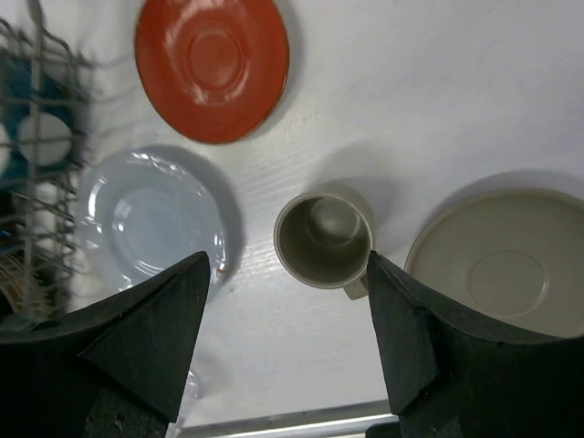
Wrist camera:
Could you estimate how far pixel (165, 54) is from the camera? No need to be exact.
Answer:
Pixel (165, 54) sits about 0.26 metres away.
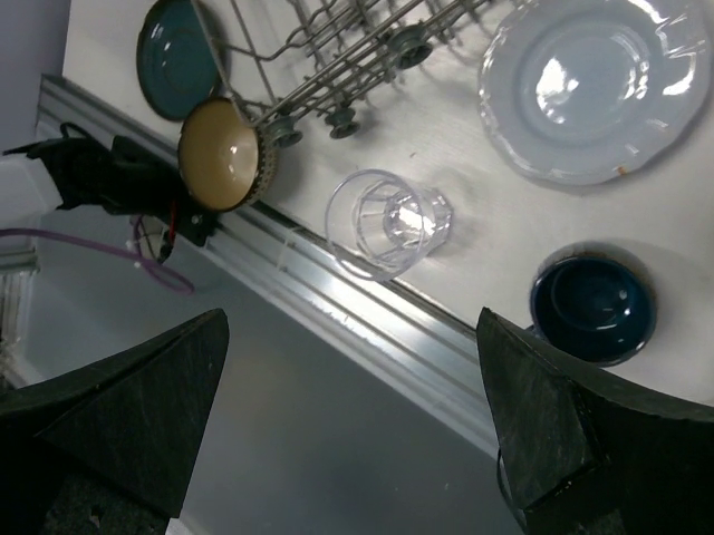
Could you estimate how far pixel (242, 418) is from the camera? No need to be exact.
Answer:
Pixel (242, 418) sits about 0.55 metres away.
